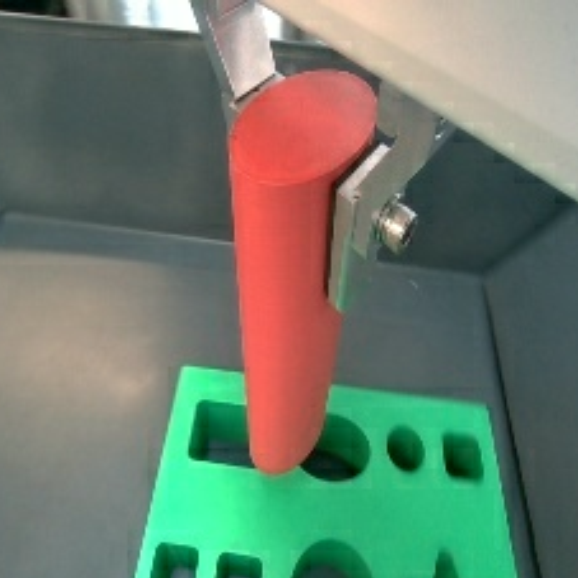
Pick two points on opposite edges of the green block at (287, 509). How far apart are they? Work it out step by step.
True size ≈ 22.8 cm
Endpoints: (151, 509), (502, 509)
Apparent size = 502 - 151 = 351 px
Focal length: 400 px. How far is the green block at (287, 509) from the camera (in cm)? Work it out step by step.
Distance from the camera = focal length · true size / apparent size = 400 · 22.8 / 351 = 26.0 cm
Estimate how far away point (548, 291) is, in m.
0.347
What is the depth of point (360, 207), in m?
0.110
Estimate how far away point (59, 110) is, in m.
0.370
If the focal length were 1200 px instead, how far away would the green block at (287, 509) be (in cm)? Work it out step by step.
Distance from the camera = focal length · true size / apparent size = 1200 · 22.8 / 351 = 77.9 cm
